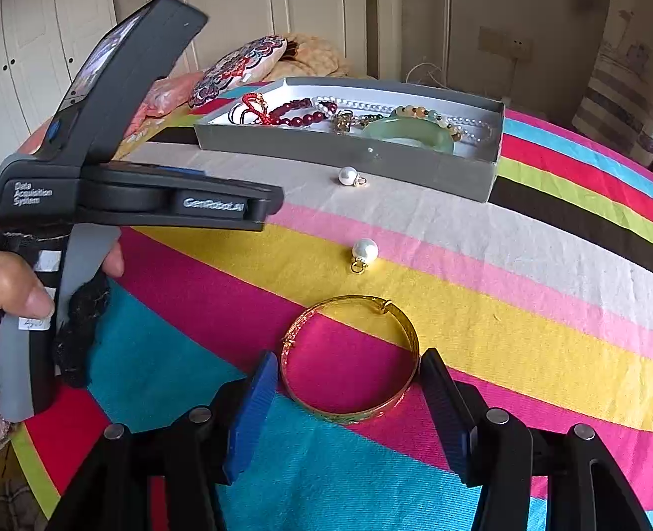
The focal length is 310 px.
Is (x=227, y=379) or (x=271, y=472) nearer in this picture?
(x=271, y=472)

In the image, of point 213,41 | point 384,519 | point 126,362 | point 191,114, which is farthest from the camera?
point 213,41

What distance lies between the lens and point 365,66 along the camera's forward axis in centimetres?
94.8

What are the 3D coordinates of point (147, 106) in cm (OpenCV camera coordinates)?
(-80.0, -70.4, 105.8)

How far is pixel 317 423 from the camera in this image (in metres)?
0.113

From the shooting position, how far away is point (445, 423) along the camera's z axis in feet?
0.267

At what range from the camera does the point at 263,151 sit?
26.3 centimetres

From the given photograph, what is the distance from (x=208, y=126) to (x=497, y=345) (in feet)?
1.005

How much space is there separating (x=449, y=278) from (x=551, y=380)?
7.6 centimetres

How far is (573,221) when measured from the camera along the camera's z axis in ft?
0.575

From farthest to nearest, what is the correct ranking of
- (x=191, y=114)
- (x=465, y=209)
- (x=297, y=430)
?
(x=191, y=114), (x=465, y=209), (x=297, y=430)

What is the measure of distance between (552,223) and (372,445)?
0.624ft

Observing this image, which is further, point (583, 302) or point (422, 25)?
point (422, 25)

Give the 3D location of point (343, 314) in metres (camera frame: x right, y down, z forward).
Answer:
(0.008, 0.023, 0.147)

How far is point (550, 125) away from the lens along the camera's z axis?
12.00 inches

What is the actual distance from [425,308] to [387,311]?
1.9cm

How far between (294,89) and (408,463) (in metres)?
0.433

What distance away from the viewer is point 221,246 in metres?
0.191

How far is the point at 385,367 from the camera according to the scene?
0.126 m

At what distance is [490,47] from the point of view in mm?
704

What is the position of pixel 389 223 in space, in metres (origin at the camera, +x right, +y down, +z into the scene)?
(0.039, -0.026, 0.187)

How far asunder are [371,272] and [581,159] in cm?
30.1

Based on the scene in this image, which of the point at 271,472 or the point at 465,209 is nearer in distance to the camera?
the point at 271,472
